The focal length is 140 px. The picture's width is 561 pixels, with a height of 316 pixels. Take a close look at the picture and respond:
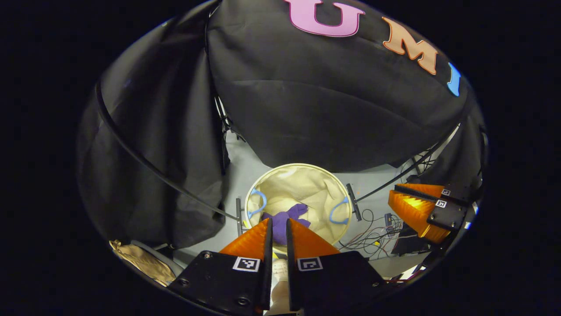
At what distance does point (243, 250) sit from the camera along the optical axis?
8.1 centimetres

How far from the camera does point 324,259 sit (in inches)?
2.44

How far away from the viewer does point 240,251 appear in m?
0.08
